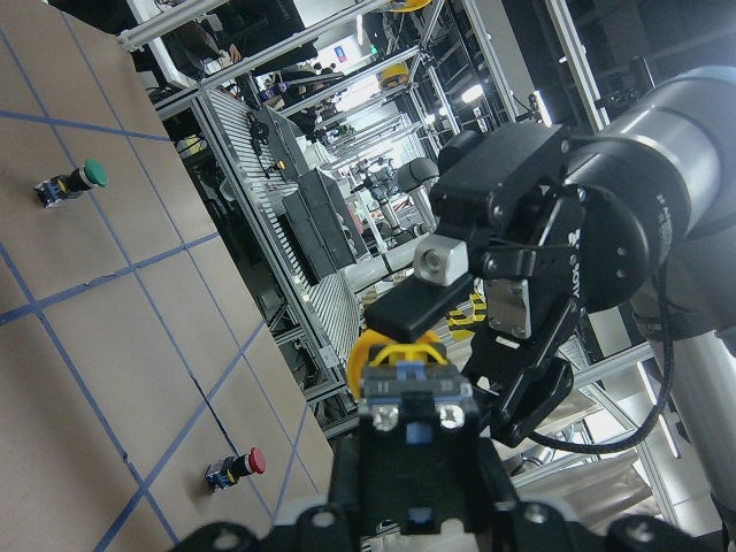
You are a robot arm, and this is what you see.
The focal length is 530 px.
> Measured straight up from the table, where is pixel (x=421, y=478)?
370 mm.
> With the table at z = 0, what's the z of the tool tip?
365 mm.
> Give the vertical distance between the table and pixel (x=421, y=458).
372 mm.
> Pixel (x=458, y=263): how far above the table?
405 mm.
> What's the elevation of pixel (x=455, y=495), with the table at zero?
376 mm.
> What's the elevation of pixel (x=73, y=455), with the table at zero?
0 mm.
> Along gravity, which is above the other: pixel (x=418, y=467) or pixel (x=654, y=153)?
Pixel (x=654, y=153).
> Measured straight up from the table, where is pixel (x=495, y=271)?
418 mm.
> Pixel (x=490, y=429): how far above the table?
391 mm.
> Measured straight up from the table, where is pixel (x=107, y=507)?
0 mm.
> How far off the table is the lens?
390 mm.
